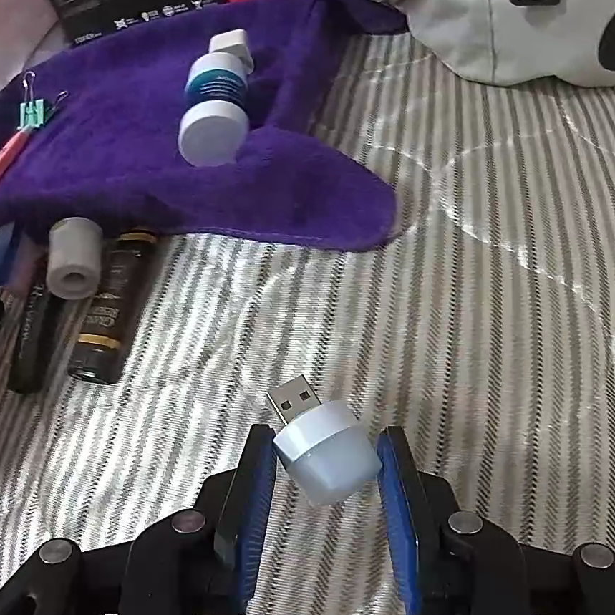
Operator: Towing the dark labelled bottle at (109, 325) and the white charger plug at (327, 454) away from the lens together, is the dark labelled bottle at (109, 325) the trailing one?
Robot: No.
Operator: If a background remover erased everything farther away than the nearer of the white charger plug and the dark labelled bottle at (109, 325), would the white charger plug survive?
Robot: Yes.
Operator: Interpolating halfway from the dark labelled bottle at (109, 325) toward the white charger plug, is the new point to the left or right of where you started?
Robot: Right.
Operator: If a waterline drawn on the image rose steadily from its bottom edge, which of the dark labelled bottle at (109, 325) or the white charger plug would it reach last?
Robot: The dark labelled bottle.
